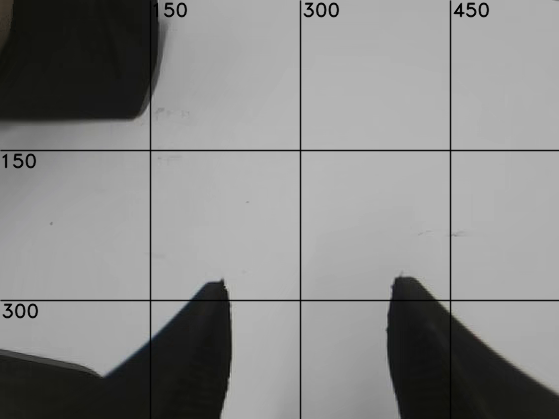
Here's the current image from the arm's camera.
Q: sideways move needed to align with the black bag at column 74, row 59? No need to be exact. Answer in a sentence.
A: The lateral move that lines the hand up with the black bag at column 74, row 59 is 185 millimetres to the left.
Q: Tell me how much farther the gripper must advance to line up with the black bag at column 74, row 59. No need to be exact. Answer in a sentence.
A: Ignoring sideways offset, the black bag at column 74, row 59 is ahead of the fingertips along the tool axis by 315 millimetres.
